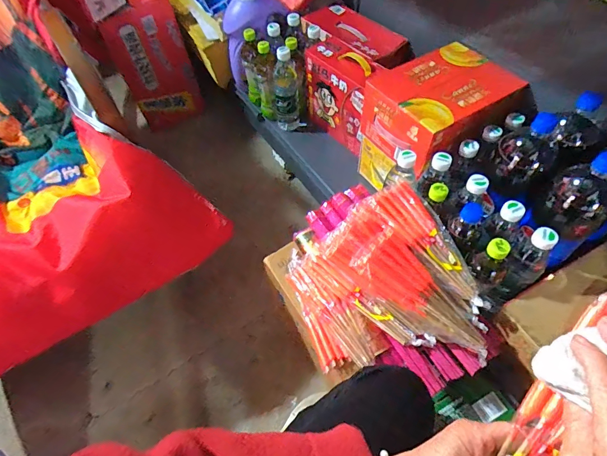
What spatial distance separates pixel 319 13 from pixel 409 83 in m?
0.534

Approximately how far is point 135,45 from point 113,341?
1046mm

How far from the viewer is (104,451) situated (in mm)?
284

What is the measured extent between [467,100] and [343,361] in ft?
1.802

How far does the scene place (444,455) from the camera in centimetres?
28.5

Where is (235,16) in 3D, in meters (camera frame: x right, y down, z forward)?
(-0.206, -0.646, 1.129)

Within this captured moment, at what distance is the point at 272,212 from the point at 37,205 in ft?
2.228

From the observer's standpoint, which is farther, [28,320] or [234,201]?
[234,201]

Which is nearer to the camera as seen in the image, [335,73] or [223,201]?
[335,73]

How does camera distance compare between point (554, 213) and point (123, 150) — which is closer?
point (554, 213)

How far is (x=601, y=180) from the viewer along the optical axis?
21.21 inches

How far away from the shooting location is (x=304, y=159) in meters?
1.160

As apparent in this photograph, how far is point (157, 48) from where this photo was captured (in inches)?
54.04

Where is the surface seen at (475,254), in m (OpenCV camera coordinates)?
(0.296, 0.045, 0.637)

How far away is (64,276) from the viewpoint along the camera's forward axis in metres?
0.726

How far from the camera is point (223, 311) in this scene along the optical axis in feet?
3.336

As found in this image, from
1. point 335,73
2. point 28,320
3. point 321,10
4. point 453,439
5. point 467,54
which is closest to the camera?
point 453,439

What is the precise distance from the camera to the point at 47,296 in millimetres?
728

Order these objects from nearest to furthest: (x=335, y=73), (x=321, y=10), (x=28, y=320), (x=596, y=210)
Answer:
(x=596, y=210)
(x=28, y=320)
(x=335, y=73)
(x=321, y=10)

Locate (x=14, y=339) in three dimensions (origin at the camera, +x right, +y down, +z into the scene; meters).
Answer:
(-0.559, 0.216, 0.717)

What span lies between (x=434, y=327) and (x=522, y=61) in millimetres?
560

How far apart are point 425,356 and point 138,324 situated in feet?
2.411

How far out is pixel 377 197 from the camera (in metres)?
0.670
